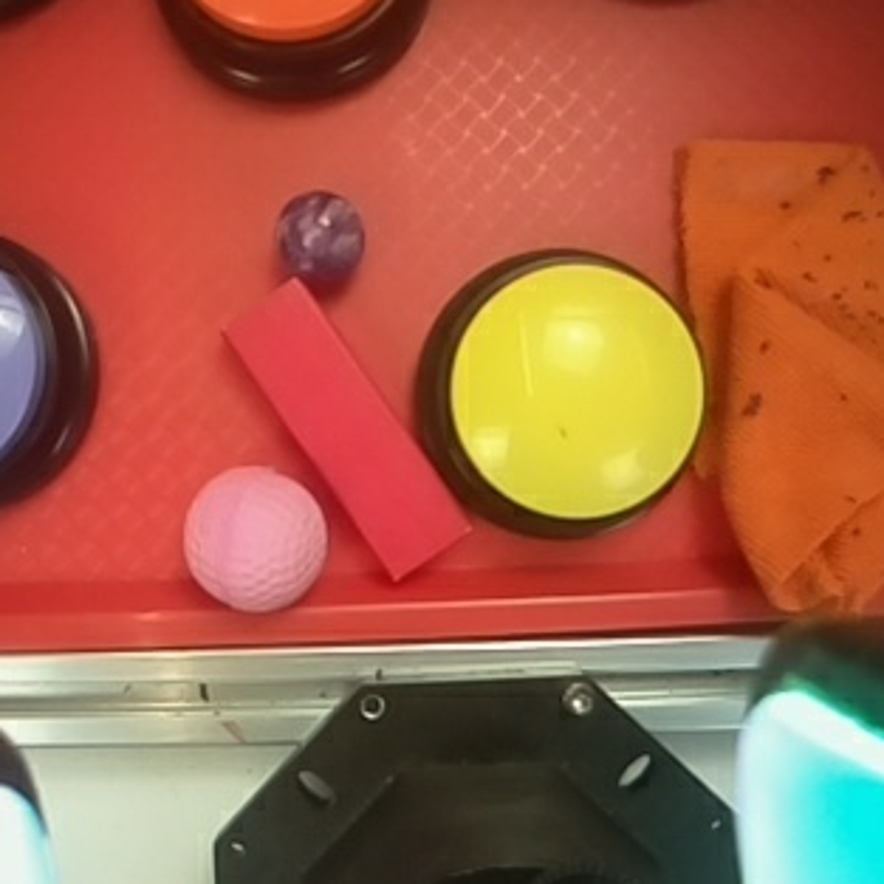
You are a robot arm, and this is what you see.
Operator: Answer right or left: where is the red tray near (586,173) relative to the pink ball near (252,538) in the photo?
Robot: right
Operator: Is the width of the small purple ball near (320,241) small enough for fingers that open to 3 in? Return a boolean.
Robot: true
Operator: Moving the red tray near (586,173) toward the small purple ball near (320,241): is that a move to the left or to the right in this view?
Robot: left
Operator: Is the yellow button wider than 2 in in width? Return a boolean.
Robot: true
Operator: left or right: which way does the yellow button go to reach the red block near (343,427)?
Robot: left
